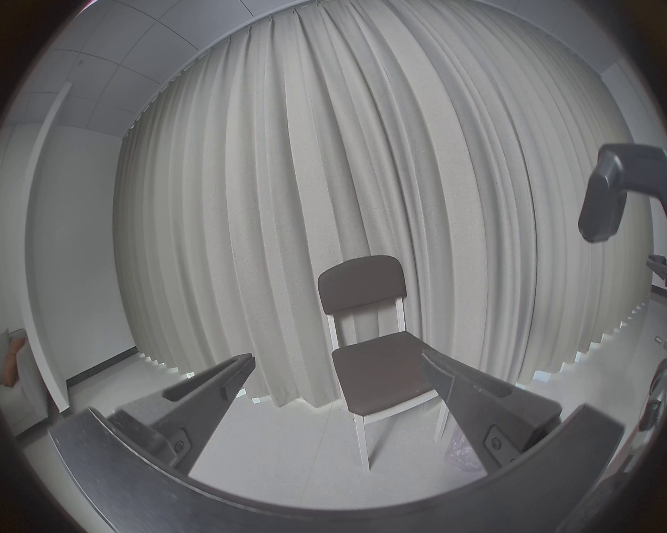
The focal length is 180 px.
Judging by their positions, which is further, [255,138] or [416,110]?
[255,138]

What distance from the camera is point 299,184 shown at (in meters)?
0.779

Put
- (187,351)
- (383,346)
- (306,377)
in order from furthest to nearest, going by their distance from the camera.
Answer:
(187,351) → (306,377) → (383,346)

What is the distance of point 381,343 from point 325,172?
790mm

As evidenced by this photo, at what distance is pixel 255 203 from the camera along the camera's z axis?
0.808 metres

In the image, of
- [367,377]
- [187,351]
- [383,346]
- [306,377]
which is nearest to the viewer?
[367,377]

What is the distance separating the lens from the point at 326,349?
844 millimetres

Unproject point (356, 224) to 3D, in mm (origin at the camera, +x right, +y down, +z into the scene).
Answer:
(112, -195, 806)

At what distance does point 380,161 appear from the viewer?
689 millimetres

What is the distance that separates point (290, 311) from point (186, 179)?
1.016m

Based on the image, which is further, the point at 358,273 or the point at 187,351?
the point at 187,351

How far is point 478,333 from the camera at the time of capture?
23.46 inches

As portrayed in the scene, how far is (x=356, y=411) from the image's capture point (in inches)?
16.17

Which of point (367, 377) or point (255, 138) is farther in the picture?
point (255, 138)

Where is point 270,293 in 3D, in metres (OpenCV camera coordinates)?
(-0.306, 0.133, 0.872)

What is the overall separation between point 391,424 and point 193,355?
4.488 ft

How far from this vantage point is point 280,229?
2.495 ft

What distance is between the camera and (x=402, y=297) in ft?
2.703

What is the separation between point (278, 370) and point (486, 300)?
1.062 meters

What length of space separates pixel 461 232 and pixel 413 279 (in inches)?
10.85

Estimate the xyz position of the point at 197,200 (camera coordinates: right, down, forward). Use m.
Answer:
(-0.777, -0.390, 0.854)

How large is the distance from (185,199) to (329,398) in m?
1.434

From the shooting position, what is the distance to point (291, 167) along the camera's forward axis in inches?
30.47
